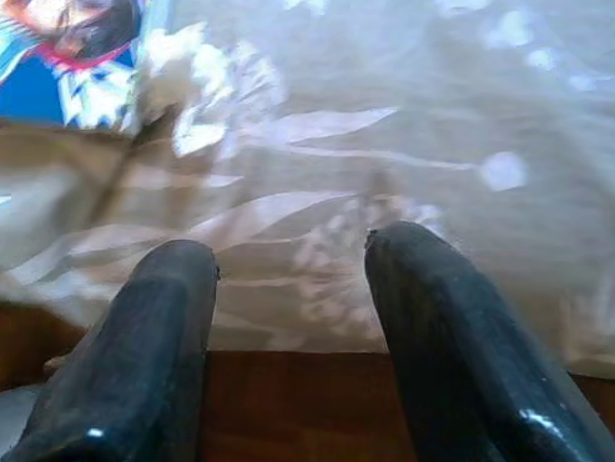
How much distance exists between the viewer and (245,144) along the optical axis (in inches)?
9.91

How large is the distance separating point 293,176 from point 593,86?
0.164 metres

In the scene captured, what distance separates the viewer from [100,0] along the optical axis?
0.758 ft

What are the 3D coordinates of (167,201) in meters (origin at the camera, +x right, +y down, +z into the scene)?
(-0.073, -0.015, 0.259)

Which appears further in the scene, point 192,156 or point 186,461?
point 192,156

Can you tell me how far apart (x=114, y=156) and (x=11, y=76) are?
57 millimetres

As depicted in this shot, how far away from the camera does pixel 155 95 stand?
0.241m

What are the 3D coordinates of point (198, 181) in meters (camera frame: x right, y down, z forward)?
(-0.056, -0.025, 0.255)

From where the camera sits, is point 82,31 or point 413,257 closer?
point 413,257

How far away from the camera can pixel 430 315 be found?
2.82 inches

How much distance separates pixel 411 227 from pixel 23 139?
0.710ft

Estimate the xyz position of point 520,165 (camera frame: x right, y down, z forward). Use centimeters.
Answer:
(10.9, -3.4, 26.0)

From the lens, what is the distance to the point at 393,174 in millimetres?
259

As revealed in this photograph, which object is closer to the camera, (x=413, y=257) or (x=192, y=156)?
(x=413, y=257)

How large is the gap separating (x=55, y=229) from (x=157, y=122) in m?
0.078

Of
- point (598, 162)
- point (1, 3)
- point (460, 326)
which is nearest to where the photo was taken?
point (460, 326)

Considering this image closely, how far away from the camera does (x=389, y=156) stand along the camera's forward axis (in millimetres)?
258

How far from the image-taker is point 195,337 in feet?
0.247

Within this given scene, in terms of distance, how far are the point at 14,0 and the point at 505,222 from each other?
0.852 ft

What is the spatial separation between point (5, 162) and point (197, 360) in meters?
0.212

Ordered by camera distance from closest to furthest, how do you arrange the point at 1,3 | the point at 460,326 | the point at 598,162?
1. the point at 460,326
2. the point at 1,3
3. the point at 598,162

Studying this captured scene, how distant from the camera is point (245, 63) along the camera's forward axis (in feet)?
0.814

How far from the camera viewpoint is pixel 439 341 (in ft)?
0.228
